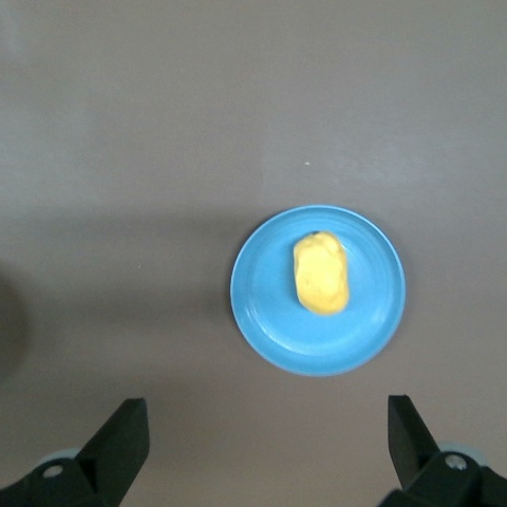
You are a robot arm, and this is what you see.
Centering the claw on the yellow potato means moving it 4.0 centimeters to the right and 0.5 centimeters up.
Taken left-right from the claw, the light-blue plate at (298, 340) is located 1.7 centimeters to the right.
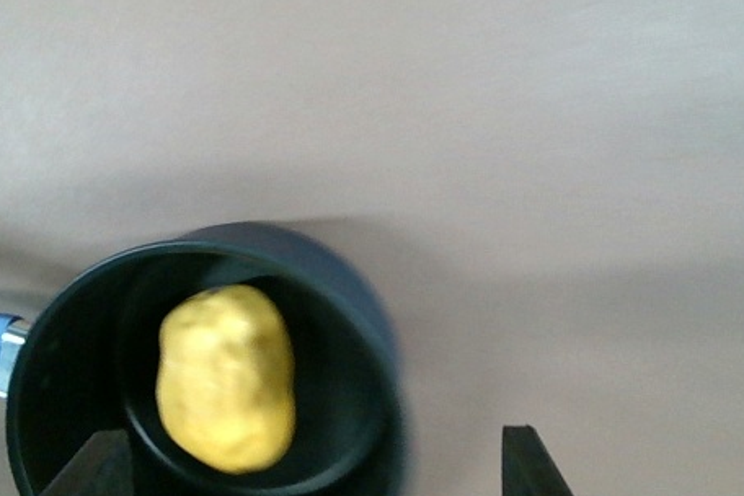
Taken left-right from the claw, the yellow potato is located 4.8 centimeters to the left.
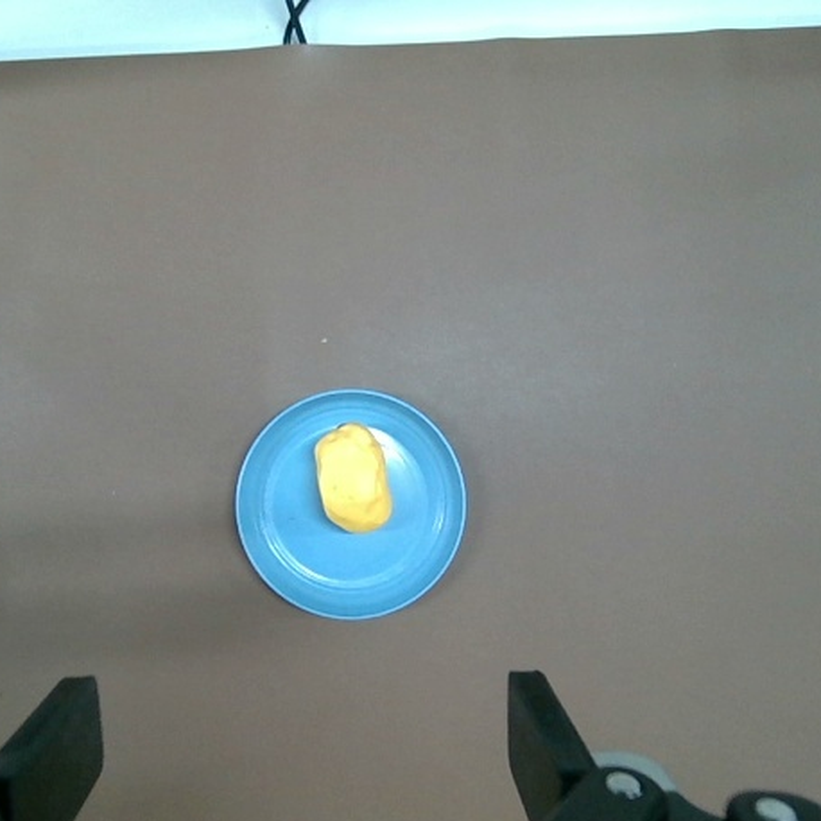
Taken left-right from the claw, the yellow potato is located 1.3 centimeters to the right.
